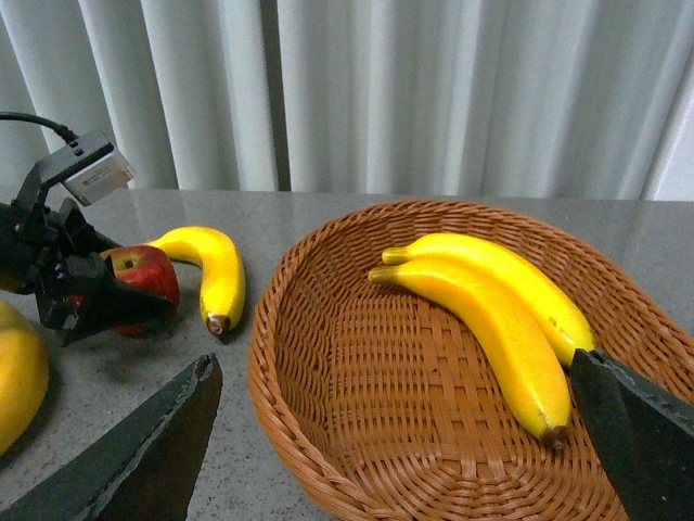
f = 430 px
Operator: Give me the depth of the wicker basket at [326, 435]. Tell me briefly.
Robot: I'd estimate 257 mm.
Operator: What distance is there between the spot at [539, 191] and the wicker basket at [326, 435]? Tell me briefly.
Robot: Estimated: 533 mm.
Operator: The spot at [373, 429] is how far from the camera? Tell me briefly.
Robot: Depth: 262 mm.
Operator: From the camera, how far is the spot at [298, 75]? Tell me briefly.
Robot: 571 mm, roughly.
Operator: distance camera the spot at [539, 191]
Tell me briefly.
Robot: It's 643 mm away.
